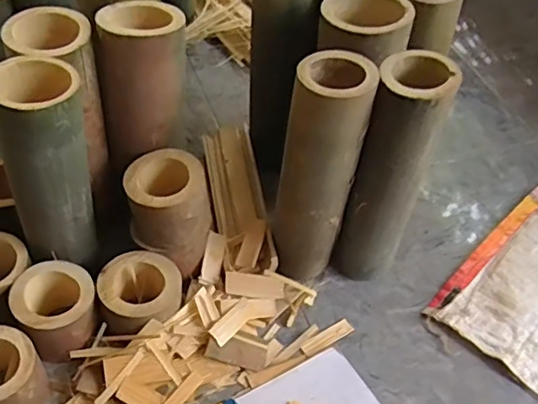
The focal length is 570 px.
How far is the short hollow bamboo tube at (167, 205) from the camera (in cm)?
67.9
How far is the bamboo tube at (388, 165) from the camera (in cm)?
66.0
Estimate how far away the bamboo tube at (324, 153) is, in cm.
65.1
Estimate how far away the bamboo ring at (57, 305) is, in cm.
64.5
